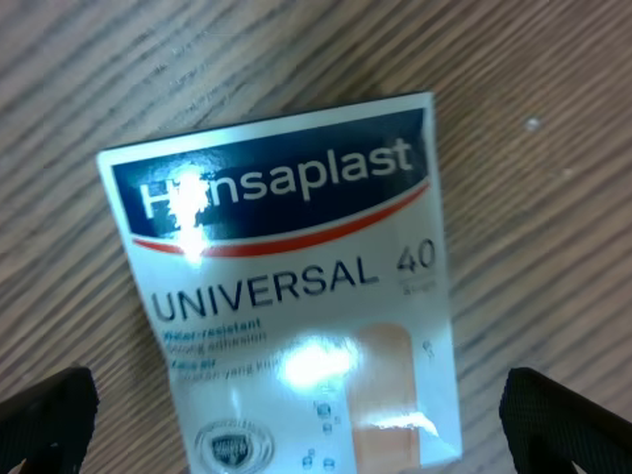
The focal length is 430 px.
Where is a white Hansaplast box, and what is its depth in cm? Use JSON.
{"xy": [277, 211], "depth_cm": 9.9}
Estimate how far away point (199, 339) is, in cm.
10.4
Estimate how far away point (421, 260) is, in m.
0.106
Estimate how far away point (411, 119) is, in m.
0.098
